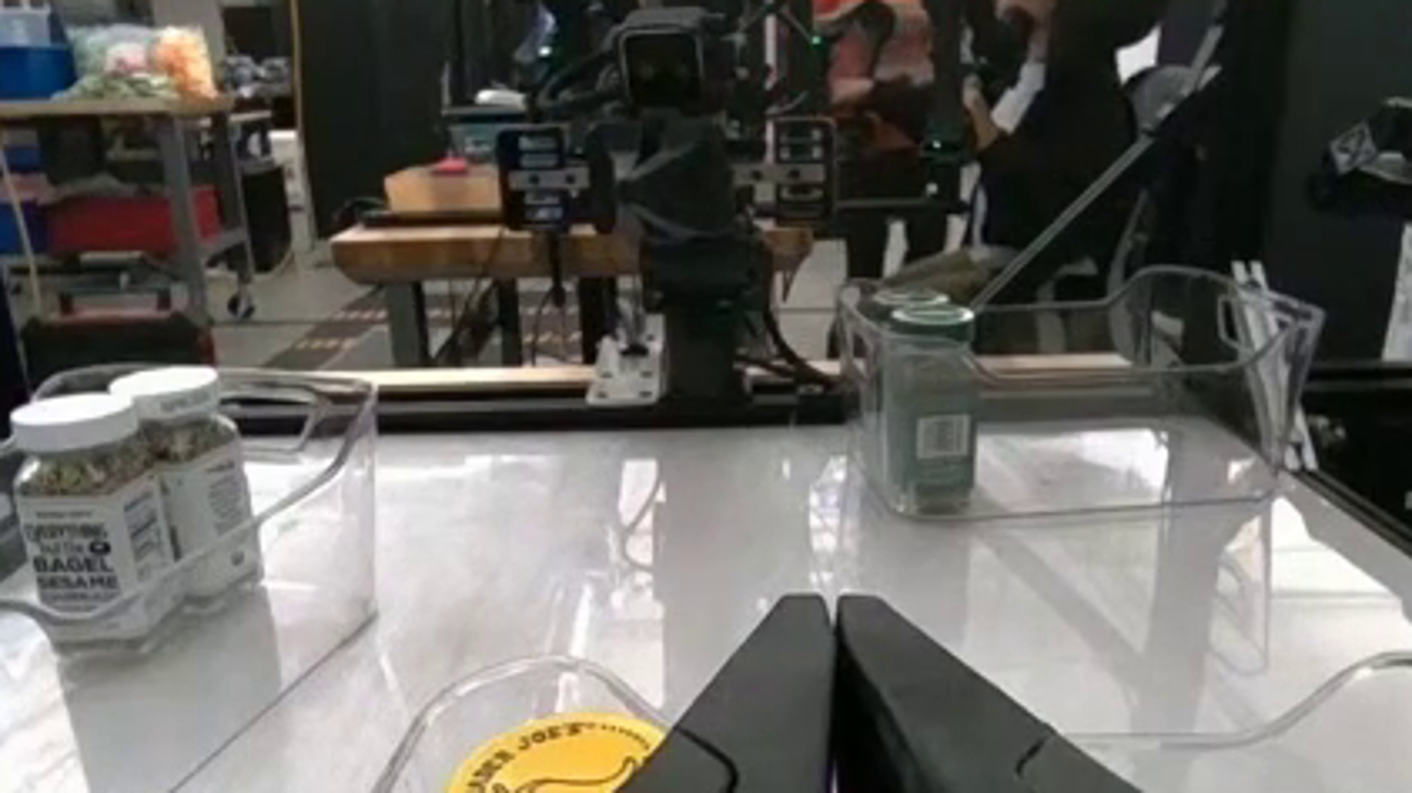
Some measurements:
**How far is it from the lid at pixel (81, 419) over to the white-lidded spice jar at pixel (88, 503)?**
3.5 centimeters.

